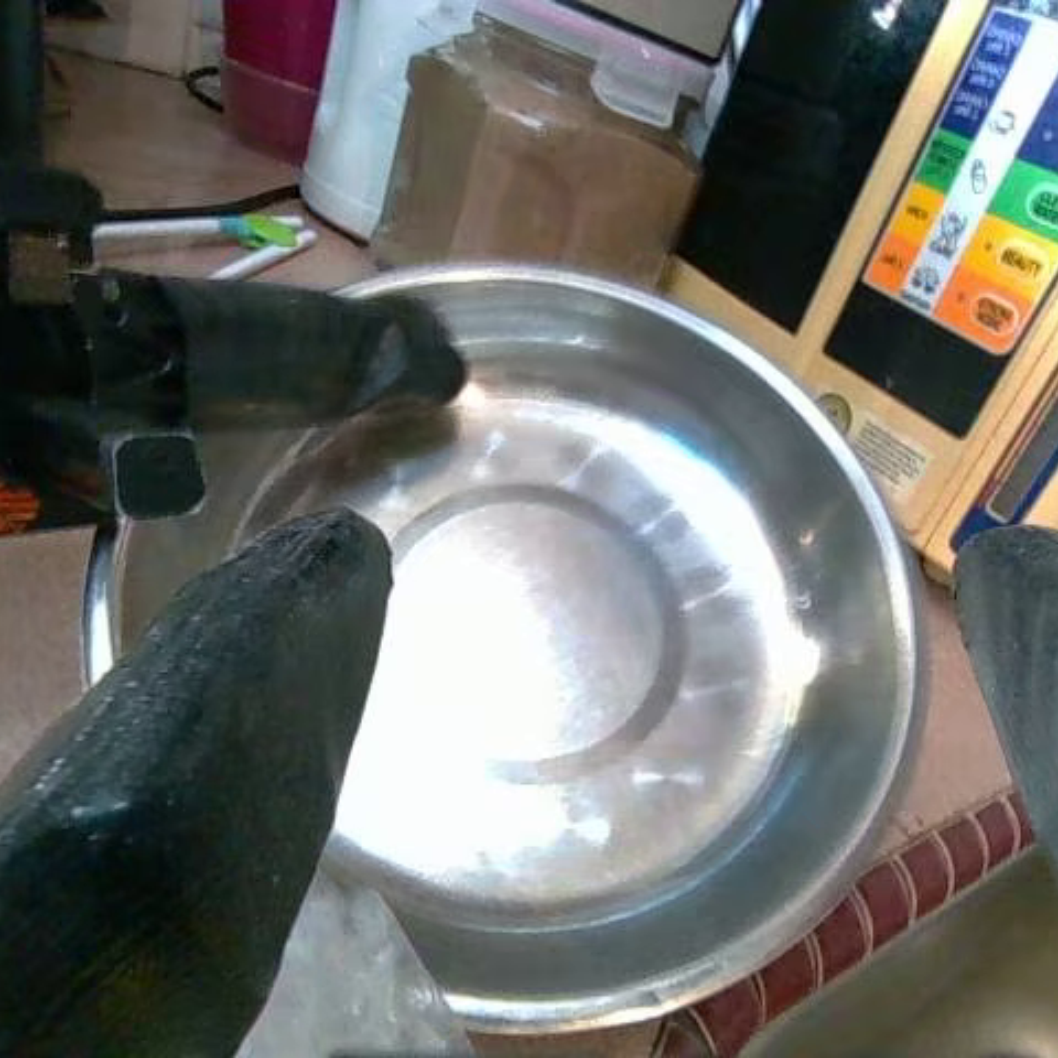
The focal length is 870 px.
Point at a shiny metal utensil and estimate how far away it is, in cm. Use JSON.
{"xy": [642, 721], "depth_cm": 20.0}
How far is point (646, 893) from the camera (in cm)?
16.9
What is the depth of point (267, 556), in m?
0.08
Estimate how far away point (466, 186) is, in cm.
36.2
